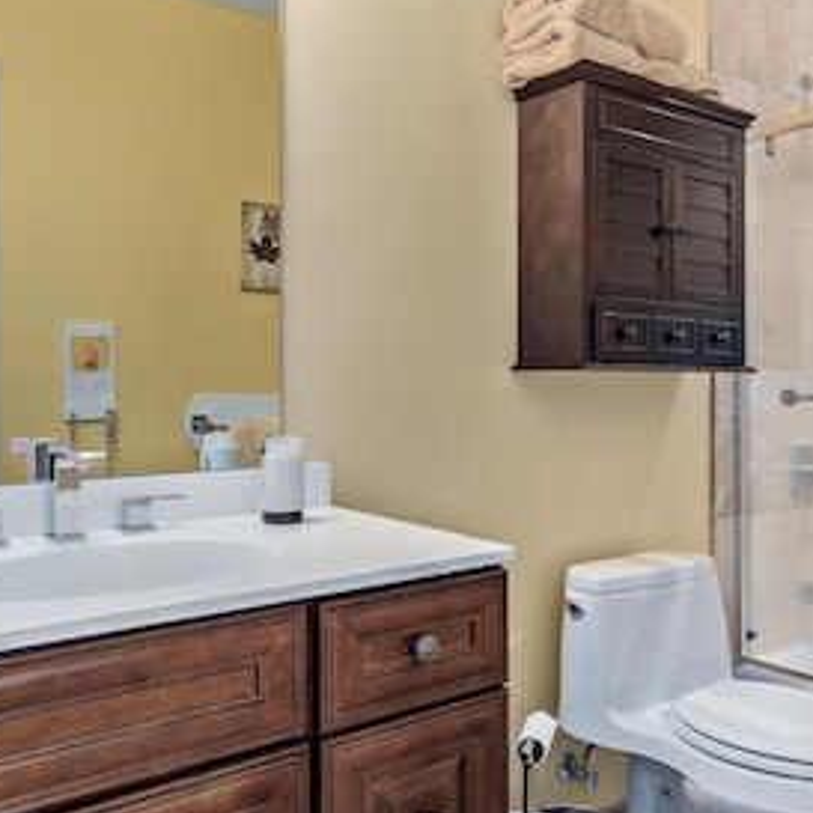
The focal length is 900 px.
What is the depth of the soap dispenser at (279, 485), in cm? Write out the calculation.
Edges: (282, 434), (282, 524)
True size ≈ 15.2 cm
Size in the image = 524 − 434 = 90 px
Depth = focal length × true size / size in the image = 900 × 15.2 / 90 = 152.0 cm
